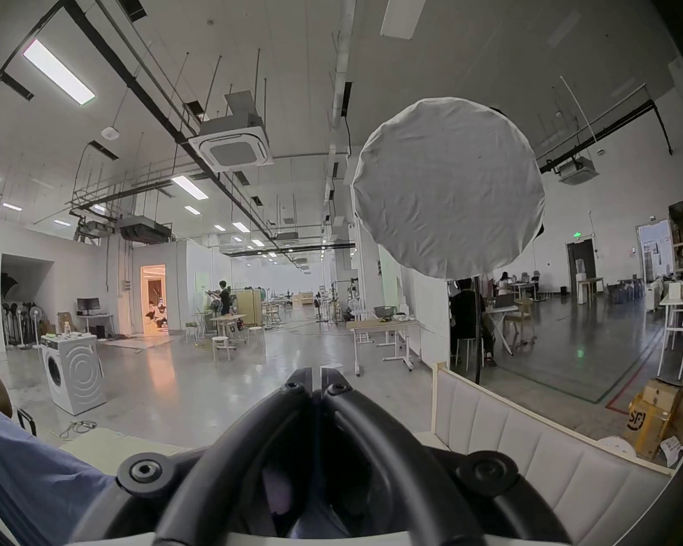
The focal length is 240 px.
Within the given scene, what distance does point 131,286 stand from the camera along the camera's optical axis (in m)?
5.840

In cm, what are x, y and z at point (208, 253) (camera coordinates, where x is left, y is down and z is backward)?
(448.3, -65.9, -738.5)

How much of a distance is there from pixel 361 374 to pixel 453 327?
1.433 meters

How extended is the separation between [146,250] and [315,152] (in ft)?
20.239

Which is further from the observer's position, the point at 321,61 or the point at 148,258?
the point at 148,258

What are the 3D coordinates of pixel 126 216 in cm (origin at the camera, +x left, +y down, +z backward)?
(662.9, -176.3, -539.3)

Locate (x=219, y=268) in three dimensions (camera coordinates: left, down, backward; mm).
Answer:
(4053, -131, -7400)

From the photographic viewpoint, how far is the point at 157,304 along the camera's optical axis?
611.6cm

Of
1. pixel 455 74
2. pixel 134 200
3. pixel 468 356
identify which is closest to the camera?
pixel 468 356

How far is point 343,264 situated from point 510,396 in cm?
632.0

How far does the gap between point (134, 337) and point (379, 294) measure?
23.728 ft

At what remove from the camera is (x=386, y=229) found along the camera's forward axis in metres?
1.129

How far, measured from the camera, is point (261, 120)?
2.771m

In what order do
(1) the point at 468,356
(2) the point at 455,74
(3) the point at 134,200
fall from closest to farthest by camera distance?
(1) the point at 468,356 → (2) the point at 455,74 → (3) the point at 134,200

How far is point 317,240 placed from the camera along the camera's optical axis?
8188mm

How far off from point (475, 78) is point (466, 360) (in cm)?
538.5

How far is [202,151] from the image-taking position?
2731 millimetres

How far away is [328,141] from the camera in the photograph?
593.3 cm

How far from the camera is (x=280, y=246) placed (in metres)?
7.984

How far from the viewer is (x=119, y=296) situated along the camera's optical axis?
17.209ft

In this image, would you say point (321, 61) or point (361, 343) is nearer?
point (321, 61)

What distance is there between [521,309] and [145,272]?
32.448 ft

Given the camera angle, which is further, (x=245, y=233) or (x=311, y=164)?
(x=245, y=233)
